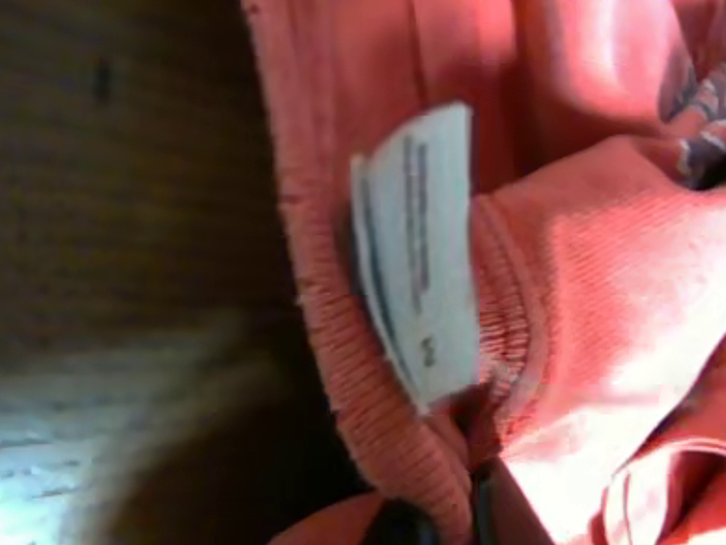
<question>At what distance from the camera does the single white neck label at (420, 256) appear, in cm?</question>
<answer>approximately 8.1 cm</answer>
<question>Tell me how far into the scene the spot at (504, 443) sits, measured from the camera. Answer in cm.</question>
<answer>approximately 9.0 cm</answer>
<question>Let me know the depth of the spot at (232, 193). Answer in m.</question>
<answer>approximately 0.096 m</answer>
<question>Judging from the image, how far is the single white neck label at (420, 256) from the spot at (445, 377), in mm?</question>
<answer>approximately 18 mm</answer>
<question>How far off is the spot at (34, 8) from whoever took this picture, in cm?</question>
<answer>approximately 7.6 cm</answer>
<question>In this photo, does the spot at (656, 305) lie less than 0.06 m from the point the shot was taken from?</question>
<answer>no</answer>
